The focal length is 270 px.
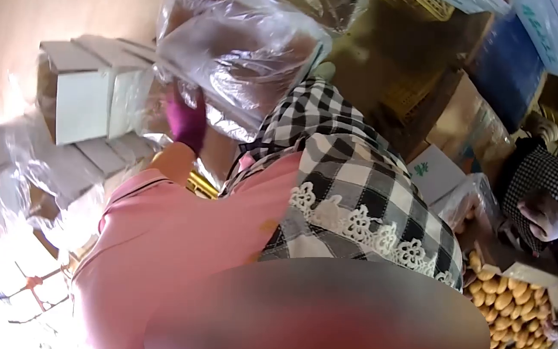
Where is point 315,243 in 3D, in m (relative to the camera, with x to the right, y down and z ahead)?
(0.025, 0.045, 0.171)

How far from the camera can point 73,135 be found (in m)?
0.641

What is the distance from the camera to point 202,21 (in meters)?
0.563

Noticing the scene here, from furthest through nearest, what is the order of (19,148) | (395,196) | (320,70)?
(320,70) > (19,148) > (395,196)

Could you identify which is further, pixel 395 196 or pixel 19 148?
pixel 19 148

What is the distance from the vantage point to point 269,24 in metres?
0.511

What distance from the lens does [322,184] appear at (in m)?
0.215

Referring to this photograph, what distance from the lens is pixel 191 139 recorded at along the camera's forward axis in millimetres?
459

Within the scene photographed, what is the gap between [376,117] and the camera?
1022mm

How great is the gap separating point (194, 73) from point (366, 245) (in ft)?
1.931

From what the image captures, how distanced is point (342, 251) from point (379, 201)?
0.060 m

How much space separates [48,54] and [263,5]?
0.736m

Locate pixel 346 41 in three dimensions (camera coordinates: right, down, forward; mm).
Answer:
(332, -599, 1091)

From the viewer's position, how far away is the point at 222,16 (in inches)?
21.44

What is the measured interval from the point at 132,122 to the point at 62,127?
232mm

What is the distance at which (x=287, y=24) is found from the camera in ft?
1.624

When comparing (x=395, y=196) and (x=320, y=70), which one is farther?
(x=320, y=70)

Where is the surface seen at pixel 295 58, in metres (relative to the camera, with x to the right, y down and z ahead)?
(0.041, -0.239, 0.518)

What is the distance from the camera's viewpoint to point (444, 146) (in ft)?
2.545

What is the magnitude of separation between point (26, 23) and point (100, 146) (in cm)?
128.0

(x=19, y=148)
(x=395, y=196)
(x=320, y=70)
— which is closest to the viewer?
(x=395, y=196)

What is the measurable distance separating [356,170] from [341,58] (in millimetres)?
1088
